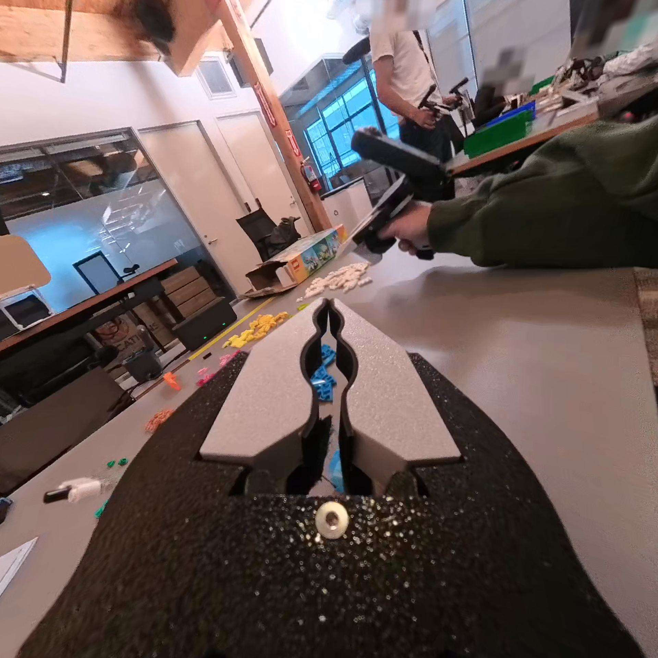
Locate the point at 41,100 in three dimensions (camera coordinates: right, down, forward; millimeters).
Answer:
(-2928, -2324, 2812)

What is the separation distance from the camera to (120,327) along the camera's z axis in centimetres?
339.0

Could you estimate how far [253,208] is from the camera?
4.543 meters

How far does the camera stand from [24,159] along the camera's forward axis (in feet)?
9.199

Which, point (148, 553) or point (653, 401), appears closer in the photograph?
point (148, 553)

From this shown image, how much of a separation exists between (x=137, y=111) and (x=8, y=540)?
471.8 centimetres

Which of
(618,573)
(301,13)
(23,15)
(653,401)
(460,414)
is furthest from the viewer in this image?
(301,13)

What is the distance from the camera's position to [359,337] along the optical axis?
0.339 ft

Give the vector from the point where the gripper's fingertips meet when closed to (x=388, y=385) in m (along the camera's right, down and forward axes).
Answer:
(0.018, 0.032, -0.069)

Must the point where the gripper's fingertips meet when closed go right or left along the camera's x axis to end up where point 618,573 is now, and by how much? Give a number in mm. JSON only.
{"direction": "right", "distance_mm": 108}

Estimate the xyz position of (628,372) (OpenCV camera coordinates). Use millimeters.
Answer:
(178, 26, 164)

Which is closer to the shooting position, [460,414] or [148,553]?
[148,553]

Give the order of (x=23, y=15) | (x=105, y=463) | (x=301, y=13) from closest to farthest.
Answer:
(x=105, y=463), (x=23, y=15), (x=301, y=13)

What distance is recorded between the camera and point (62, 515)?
0.910 ft

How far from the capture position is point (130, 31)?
128.63 inches

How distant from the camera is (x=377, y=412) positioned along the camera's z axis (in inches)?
2.94

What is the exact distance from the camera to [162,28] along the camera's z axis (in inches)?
126.96

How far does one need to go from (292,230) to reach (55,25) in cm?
305.8

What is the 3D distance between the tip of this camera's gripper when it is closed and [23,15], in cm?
488.3

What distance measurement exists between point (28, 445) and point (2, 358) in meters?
1.268

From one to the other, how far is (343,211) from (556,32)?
4449 millimetres

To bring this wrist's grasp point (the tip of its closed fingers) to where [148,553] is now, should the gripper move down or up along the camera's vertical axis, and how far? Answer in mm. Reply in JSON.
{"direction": "down", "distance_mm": 52}

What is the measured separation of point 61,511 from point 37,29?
15.579 ft

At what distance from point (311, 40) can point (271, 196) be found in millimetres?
2157

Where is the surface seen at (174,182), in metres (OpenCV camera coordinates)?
(-2.087, -1.984, 3.739)

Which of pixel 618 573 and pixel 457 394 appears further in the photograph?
pixel 618 573

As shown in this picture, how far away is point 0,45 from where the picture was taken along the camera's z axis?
8.394ft
